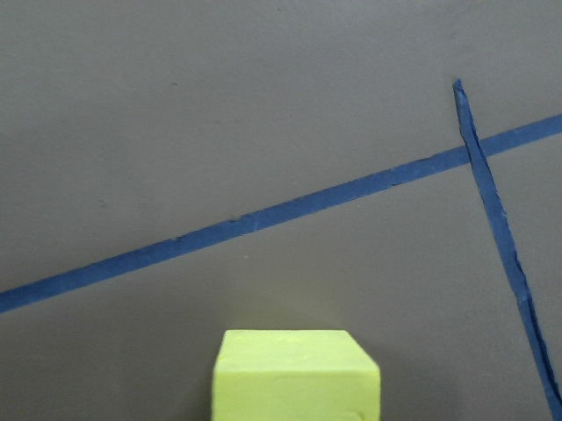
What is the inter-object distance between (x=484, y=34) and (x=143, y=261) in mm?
214

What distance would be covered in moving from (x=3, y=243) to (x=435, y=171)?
8.65 inches

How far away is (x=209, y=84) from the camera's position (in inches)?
8.17

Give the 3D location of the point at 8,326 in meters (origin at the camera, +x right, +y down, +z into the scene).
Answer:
(-0.133, 0.056, 0.198)

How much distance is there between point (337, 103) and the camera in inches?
8.31

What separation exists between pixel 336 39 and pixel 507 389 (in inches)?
7.94

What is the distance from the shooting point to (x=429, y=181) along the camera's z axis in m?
0.212

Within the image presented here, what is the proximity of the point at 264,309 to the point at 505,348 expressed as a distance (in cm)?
12.6

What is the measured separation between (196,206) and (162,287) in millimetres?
43

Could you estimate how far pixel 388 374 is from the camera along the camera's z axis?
0.678 feet

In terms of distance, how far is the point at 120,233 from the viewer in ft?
0.662

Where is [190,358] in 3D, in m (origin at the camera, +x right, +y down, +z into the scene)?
(-0.045, 0.072, 0.202)

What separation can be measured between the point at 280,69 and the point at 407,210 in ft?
0.320

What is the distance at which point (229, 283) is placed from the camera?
204 millimetres

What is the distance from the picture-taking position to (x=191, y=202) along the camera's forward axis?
0.671ft

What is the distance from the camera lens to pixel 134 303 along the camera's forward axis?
0.662 ft

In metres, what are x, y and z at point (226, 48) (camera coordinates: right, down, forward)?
(-0.028, -0.084, 0.209)

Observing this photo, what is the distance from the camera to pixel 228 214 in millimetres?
205
